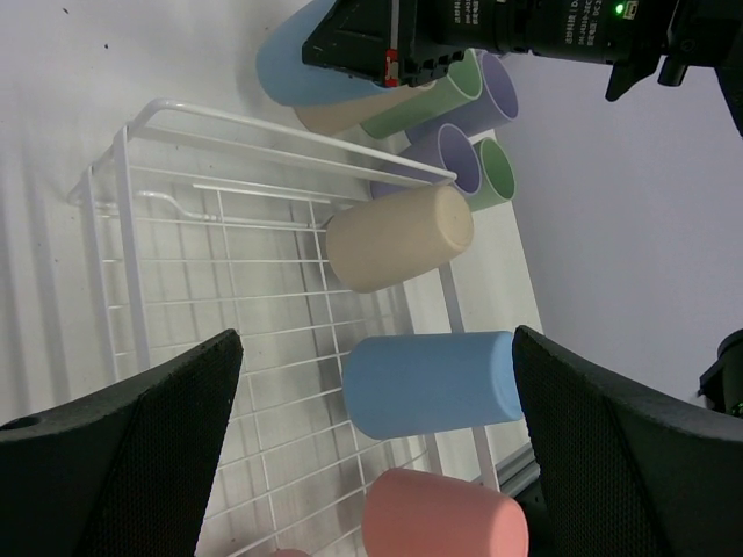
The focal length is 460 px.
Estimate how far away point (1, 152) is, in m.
0.27
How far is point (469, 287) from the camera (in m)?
0.62
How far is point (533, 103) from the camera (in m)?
0.85
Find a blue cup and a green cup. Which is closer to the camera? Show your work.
Blue cup: pixel (409, 383), depth ~ 33.0 cm
Green cup: pixel (401, 116), depth ~ 50.1 cm
Depths: 33.0 < 50.1
Answer: blue cup
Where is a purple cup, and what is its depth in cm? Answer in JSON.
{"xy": [489, 115], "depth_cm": 52.6}
